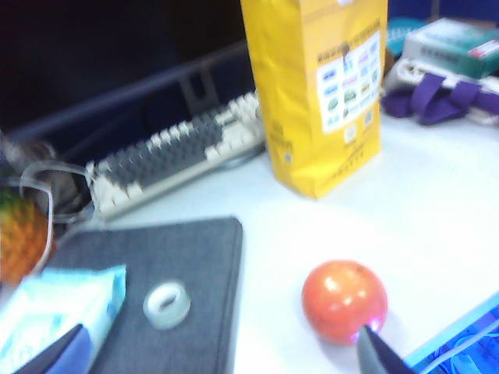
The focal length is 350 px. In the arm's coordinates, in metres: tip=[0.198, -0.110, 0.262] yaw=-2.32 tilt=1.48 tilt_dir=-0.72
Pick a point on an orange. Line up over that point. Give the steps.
Orange: at (343, 300)
Spot straight below the gripper: below the picture
Offset right in the picture ≈ 0.034 m
Offset up in the picture ≈ 0.137 m
Picture right, in the arm's axes = (cos(yaw), sin(yaw)) = (cos(-2.32), sin(-2.32)) = (-0.681, -0.732)
Picture up, in the arm's axes = (-sin(yaw), cos(yaw)) = (0.732, -0.681)
Move = offset right * picture right + offset up * picture up = 0.034 * (-0.681, -0.732) + 0.137 * (0.732, -0.681) = (0.077, -0.118) m
Target = tip + move = (0.198, -0.110) + (0.077, -0.118) = (0.275, -0.228) m
Distance to move = sqrt(0.077^2 + (-0.118)^2) = 0.141 m
Lined up already (within 0.02 m)? 0.141 >= 0.02, so no
